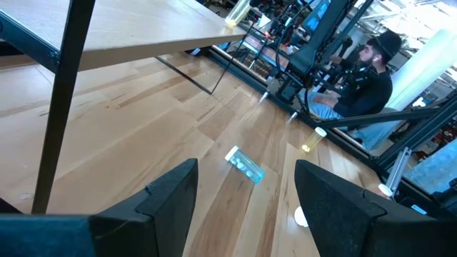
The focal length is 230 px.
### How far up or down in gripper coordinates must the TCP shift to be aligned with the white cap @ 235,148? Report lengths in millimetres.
94 mm down

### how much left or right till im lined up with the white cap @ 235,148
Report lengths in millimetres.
2 mm to the left

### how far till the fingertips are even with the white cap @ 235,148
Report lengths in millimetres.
roughly 233 mm

